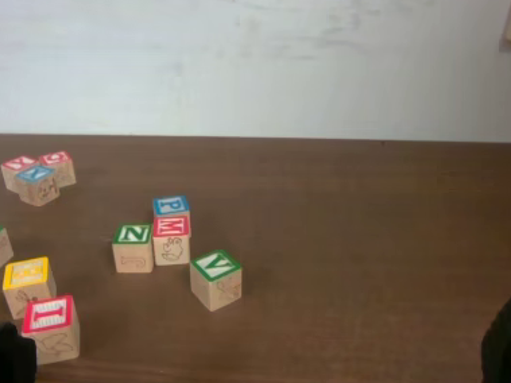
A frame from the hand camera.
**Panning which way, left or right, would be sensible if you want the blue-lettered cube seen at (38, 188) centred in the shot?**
left

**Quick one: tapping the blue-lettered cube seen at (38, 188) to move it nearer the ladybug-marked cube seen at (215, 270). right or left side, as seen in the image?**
left

